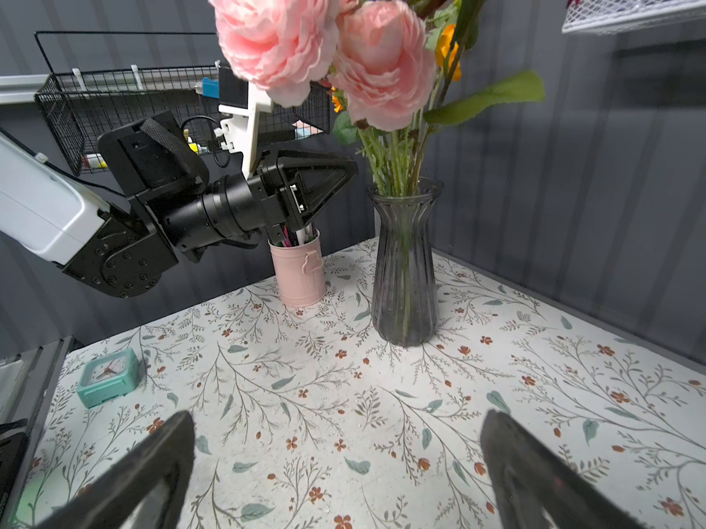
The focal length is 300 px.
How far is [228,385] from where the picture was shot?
0.404 meters

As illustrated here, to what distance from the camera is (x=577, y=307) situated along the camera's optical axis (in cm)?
52.5

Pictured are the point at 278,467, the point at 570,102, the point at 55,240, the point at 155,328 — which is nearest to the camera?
the point at 55,240

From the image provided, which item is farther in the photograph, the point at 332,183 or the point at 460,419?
the point at 460,419

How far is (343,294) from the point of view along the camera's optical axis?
1.870ft

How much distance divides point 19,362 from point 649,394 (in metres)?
0.893

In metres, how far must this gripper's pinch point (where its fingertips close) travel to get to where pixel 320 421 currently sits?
0.287

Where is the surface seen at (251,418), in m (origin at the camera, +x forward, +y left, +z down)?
(0.360, 0.125, 0.174)

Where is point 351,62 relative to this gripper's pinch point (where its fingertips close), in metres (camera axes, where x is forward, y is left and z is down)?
(0.099, -0.002, -0.174)

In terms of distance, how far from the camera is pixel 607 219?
1.490ft

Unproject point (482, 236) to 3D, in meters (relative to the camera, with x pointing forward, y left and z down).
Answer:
(0.637, -0.271, -0.056)

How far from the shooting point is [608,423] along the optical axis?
33.2 centimetres

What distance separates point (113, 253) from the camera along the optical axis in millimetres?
254

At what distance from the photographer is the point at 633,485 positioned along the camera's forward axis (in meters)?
0.282

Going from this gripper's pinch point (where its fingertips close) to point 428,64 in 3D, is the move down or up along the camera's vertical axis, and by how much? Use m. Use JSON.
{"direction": "up", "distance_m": 0.178}

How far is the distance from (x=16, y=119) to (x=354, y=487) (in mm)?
640

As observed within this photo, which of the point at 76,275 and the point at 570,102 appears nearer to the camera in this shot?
the point at 76,275

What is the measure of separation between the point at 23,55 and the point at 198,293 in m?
0.426

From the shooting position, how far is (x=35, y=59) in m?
0.395

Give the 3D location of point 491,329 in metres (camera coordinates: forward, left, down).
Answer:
(0.463, -0.211, 0.093)

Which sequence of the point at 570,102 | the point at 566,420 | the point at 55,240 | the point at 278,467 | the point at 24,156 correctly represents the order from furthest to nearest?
the point at 570,102
the point at 566,420
the point at 278,467
the point at 55,240
the point at 24,156

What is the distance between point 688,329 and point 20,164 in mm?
743

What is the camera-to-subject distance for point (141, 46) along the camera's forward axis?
44.9 centimetres

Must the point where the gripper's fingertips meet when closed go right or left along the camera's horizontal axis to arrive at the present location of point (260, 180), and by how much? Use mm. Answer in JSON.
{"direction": "left", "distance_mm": 89}

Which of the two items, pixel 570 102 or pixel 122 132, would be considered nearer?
pixel 122 132

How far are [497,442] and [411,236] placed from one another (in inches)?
11.53

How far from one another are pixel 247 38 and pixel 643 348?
56.2cm
